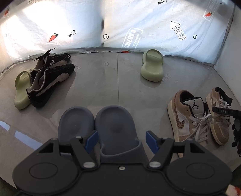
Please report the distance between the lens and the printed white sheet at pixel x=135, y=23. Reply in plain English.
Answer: Estimated at 19.0in.
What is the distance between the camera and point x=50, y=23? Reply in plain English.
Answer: Roughly 16.4in.
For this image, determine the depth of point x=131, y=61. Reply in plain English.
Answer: Roughly 21.4in from the viewpoint.
